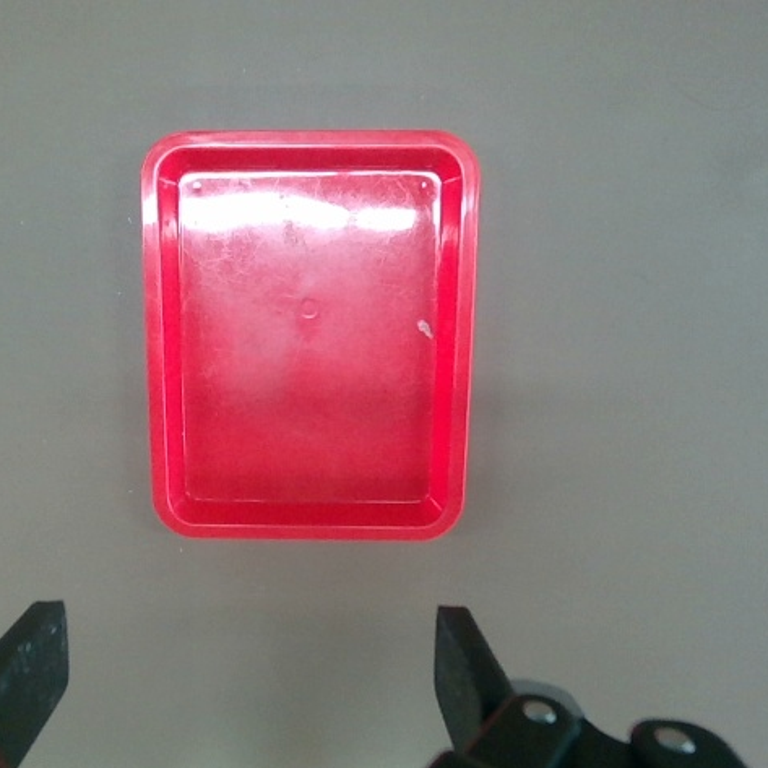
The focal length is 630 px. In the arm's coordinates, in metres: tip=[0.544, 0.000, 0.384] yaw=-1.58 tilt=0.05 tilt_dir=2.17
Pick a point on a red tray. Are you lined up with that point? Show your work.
Red tray: at (312, 255)
Going straight down, the gripper lands at: (299, 397)
Error right in the picture ≈ 0.012 m
Error up in the picture ≈ 0.121 m
Picture right, in the arm's axes = (cos(yaw), sin(yaw)) = (cos(-1.58), sin(-1.58)) = (-0.009, -1.000)
Picture up, in the arm's axes = (-sin(yaw), cos(yaw)) = (1.000, -0.009)
Move = error right × picture right + error up × picture up = 0.012 × (-0.009, -1.000) + 0.121 × (1.000, -0.009) = (0.121, -0.013) m
Target = tip + move = (0.544, 0.000) + (0.121, -0.013) = (0.665, -0.013) m
Distance to move = √(0.121² + (-0.013)²) = 0.122 m
Lined up (within 0.02 m)? 0.122 ≥ 0.02, so no
